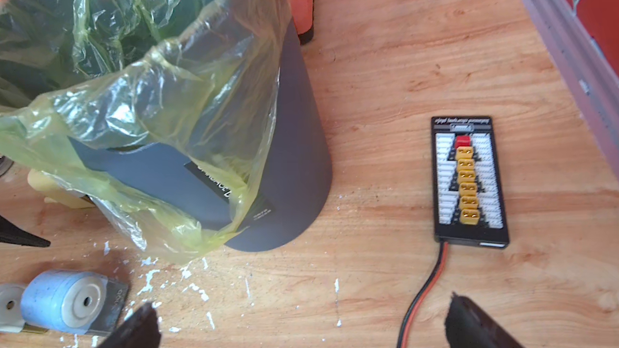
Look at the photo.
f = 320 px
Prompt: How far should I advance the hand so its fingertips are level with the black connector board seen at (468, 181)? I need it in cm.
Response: Still 23 centimeters.

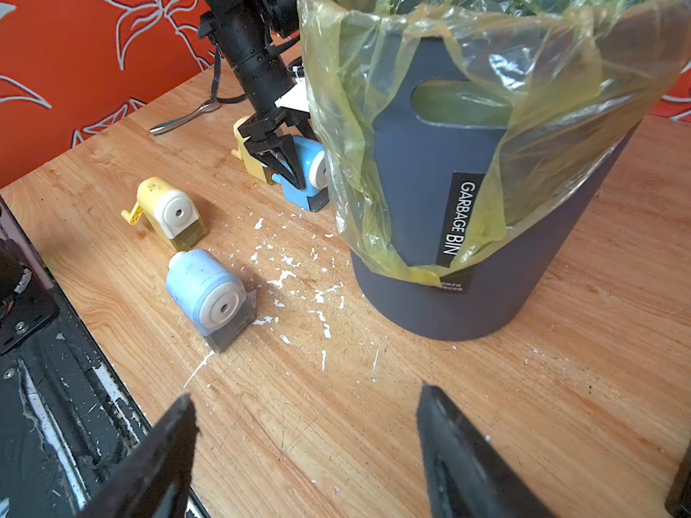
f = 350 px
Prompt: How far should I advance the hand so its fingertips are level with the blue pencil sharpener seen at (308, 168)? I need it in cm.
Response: Still 34 centimeters.

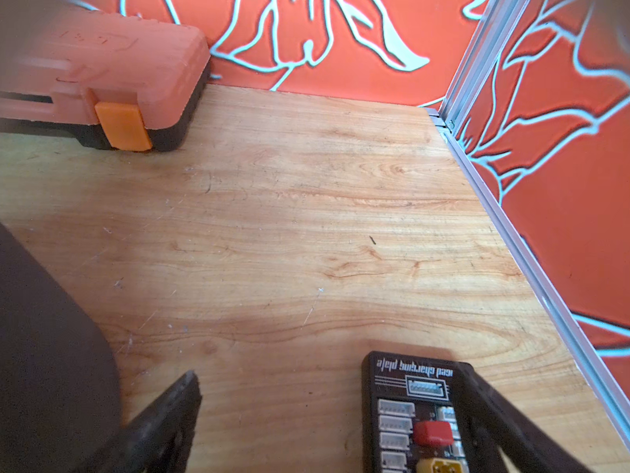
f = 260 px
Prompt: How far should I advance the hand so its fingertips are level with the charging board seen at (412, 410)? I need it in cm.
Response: Still 3 centimeters.

